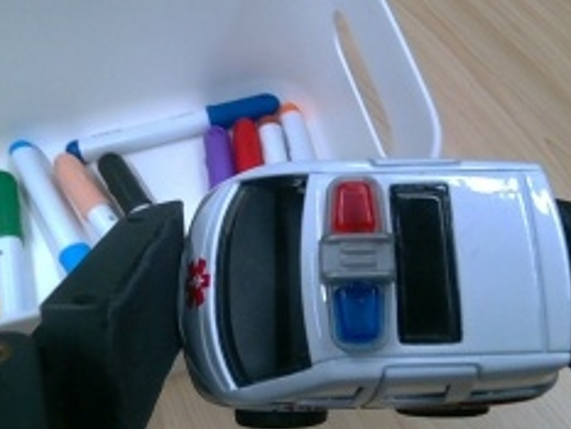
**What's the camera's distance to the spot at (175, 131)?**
~33.9 cm

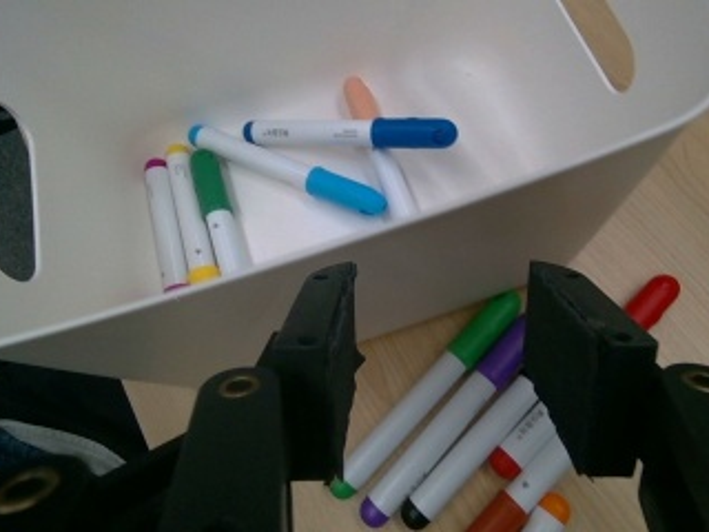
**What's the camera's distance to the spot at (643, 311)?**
~23.0 cm

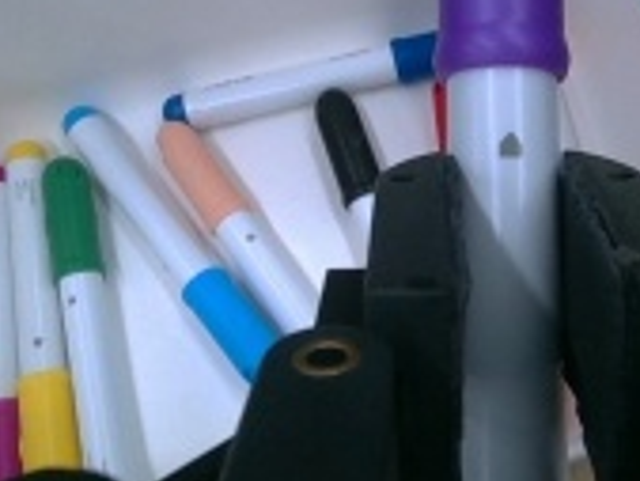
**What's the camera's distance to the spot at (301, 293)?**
~28.4 cm

